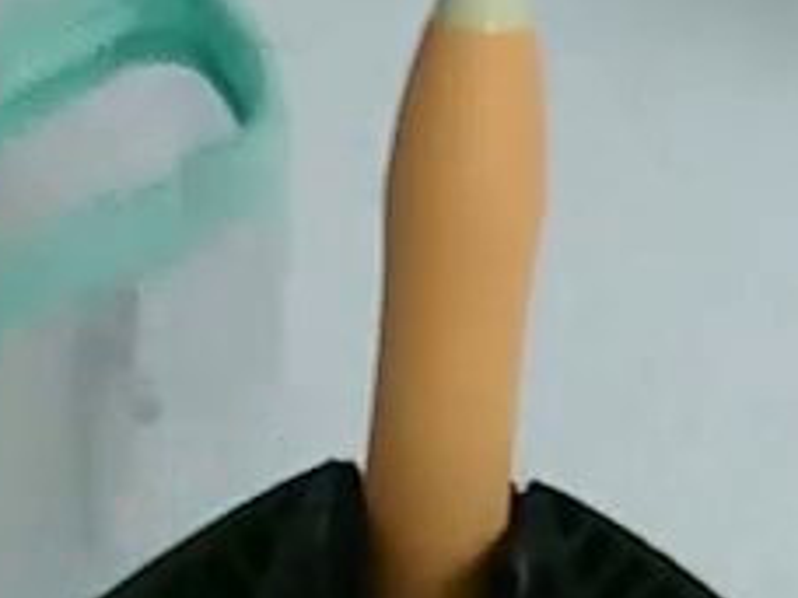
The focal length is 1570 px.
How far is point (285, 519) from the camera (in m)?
0.13
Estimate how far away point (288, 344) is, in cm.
36.4
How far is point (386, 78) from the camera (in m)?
0.39
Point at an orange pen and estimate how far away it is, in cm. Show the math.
Position in the image: (460, 347)
Endpoints: (370, 522), (503, 533)
Size in pixels = √((503 − 370)² + (533 − 522)²) = 133 px
Actual size ≈ 1.1 cm
Depth = focal length × actual size / size in pixels = 1570 × 1.1 / 133 = 13.0 cm
